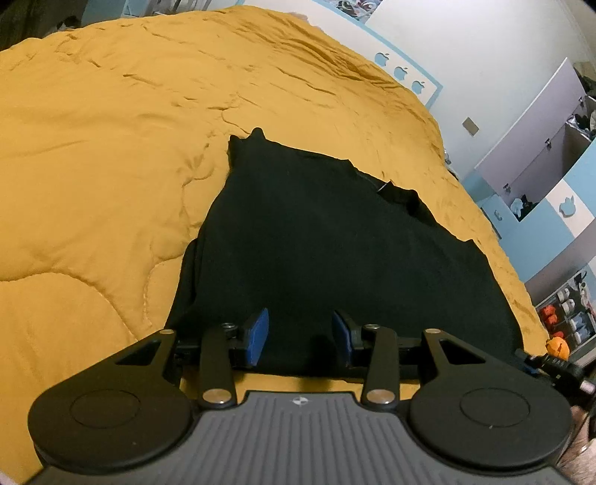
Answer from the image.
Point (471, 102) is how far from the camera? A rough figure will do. About 155 cm.
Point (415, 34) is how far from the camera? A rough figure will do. About 130 cm.
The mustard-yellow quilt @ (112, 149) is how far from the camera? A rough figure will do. About 18 cm.
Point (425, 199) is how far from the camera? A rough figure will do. About 58 cm.
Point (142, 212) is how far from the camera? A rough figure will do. About 16 cm.
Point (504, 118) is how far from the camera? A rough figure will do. About 156 cm.
